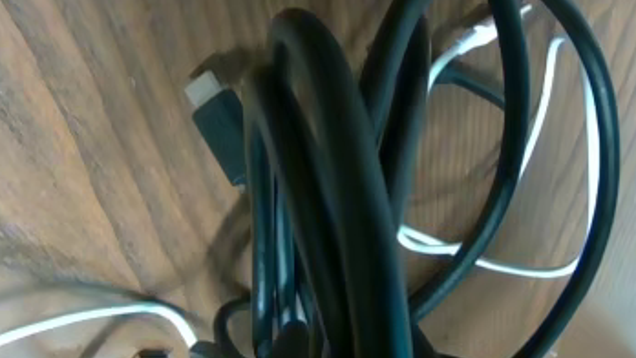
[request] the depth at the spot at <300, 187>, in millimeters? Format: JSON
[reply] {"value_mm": 75}
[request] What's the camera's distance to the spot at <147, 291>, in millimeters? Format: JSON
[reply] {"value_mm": 192}
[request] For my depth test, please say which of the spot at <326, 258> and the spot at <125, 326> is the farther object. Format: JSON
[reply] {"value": "spot at <125, 326>"}
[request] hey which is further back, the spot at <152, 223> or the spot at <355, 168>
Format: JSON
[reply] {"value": "spot at <152, 223>"}
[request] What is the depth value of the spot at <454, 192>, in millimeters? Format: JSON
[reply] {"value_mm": 244}
